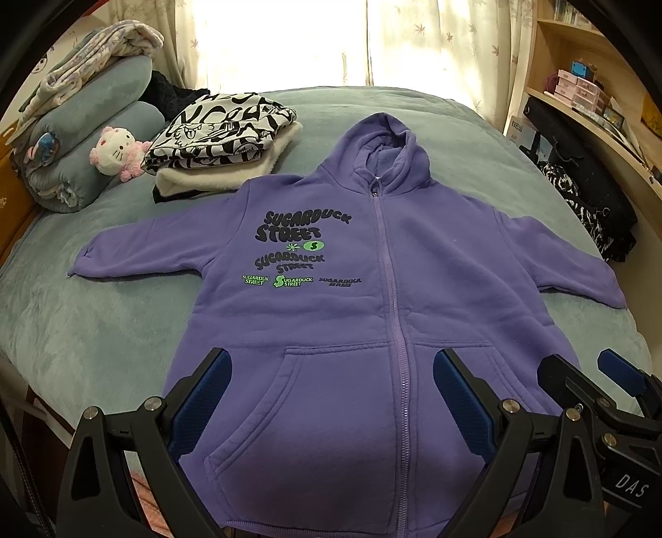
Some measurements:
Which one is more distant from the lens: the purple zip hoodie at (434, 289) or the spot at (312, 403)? purple zip hoodie at (434, 289)
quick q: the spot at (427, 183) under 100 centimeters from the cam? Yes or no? yes
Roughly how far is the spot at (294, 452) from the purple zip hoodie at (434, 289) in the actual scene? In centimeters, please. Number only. 24.1
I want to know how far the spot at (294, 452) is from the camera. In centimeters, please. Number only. 17.8
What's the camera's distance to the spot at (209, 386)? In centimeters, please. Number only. 8.7
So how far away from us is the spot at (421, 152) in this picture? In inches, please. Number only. 17.4
